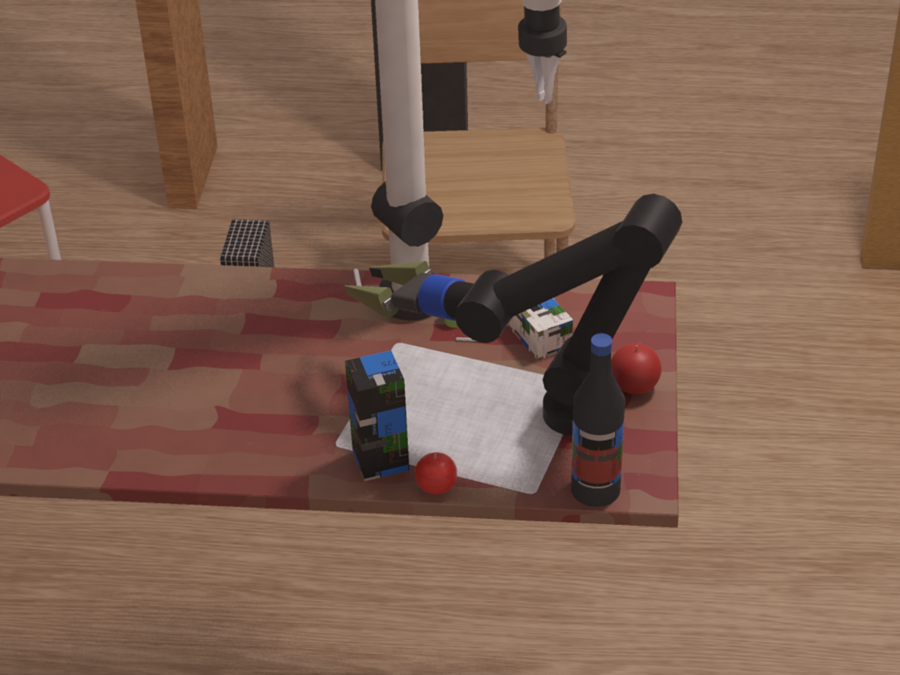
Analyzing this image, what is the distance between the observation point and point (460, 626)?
3.707 m

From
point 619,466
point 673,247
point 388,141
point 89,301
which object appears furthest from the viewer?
point 673,247

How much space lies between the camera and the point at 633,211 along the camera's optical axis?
99.87 inches

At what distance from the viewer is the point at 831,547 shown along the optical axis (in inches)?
151.67

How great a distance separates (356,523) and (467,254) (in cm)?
100.7

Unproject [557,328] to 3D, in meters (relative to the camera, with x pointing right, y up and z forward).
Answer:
(0.178, 0.014, 2.931)

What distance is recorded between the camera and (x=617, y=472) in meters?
2.667

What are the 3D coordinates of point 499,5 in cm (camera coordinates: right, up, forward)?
(11.5, 76.3, 406.7)

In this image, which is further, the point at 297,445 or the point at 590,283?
the point at 590,283

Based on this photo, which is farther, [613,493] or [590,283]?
[590,283]

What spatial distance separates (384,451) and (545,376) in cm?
27.9

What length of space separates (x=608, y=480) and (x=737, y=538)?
1.300 m

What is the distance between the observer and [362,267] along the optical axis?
464.9 centimetres

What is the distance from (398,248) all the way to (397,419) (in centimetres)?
39.7

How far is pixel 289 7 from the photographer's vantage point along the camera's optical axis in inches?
224.18

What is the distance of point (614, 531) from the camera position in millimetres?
3904

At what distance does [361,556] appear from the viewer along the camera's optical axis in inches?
152.23

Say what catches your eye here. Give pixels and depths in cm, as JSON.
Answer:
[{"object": "bottle", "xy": [598, 430], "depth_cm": 259.1}]
